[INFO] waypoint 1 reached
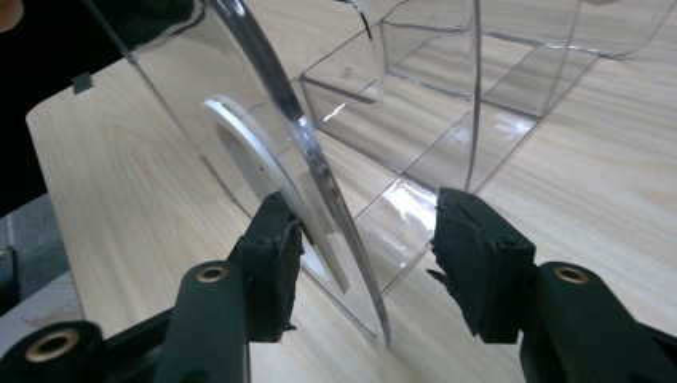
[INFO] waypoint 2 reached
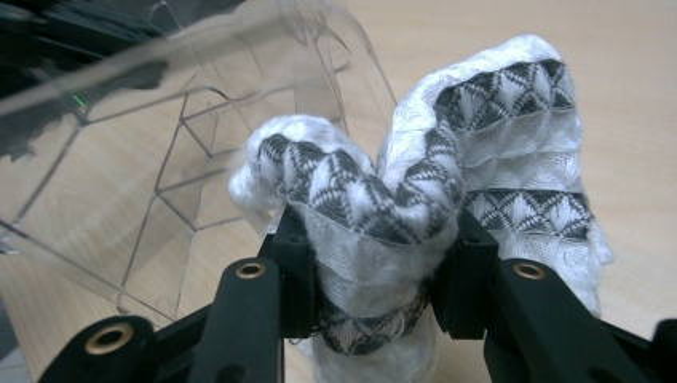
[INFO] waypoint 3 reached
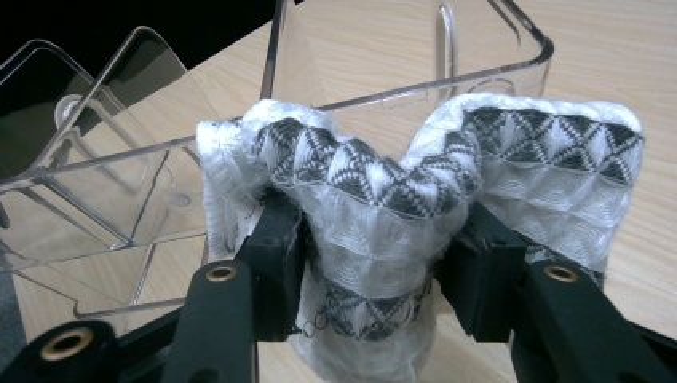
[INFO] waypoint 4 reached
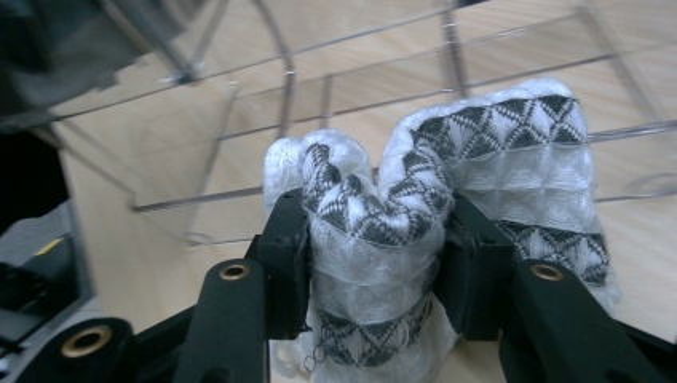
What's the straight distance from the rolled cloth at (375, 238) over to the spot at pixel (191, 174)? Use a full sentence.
As the crow flies, the rolled cloth at (375, 238) to the spot at pixel (191, 174) is 19.7 cm.

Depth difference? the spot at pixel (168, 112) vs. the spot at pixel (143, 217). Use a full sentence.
Along the depth axis, the spot at pixel (168, 112) lies beyond the spot at pixel (143, 217) by 6.8 cm.

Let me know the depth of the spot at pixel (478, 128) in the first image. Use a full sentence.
In camera coordinates, the spot at pixel (478, 128) in the first image has a depth of 21.5 cm.

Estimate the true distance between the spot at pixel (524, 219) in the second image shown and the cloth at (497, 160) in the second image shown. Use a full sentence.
Going straight from the spot at pixel (524, 219) in the second image shown to the cloth at (497, 160) in the second image shown covers 1.7 cm.

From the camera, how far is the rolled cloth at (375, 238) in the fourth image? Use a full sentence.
The distance between the lens and the rolled cloth at (375, 238) in the fourth image is 6.5 cm.

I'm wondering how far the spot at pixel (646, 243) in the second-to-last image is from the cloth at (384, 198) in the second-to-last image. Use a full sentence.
Measured in 3D, the distance from the cloth at (384, 198) in the second-to-last image to the spot at pixel (646, 243) in the second-to-last image is 20.6 cm.

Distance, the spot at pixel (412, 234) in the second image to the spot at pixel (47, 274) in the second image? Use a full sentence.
The 3D distance between the spot at pixel (412, 234) in the second image and the spot at pixel (47, 274) in the second image comes to 29.9 cm.

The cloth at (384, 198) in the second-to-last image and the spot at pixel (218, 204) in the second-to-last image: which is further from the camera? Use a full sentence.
Comparing the cloth at (384, 198) in the second-to-last image with the spot at pixel (218, 204) in the second-to-last image, the object at greater depth is the spot at pixel (218, 204) in the second-to-last image.

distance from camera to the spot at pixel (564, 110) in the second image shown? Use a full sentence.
The picture puts the spot at pixel (564, 110) in the second image shown at a depth of 8.1 cm.

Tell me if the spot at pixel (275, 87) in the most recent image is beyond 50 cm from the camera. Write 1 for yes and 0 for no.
0

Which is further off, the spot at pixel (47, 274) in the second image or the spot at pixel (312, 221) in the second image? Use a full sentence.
Between the spot at pixel (47, 274) in the second image and the spot at pixel (312, 221) in the second image, the object deeper in the scene is the spot at pixel (47, 274) in the second image.

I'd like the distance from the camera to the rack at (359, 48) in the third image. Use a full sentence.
The camera sees the rack at (359, 48) in the third image at a depth of 40.9 cm.

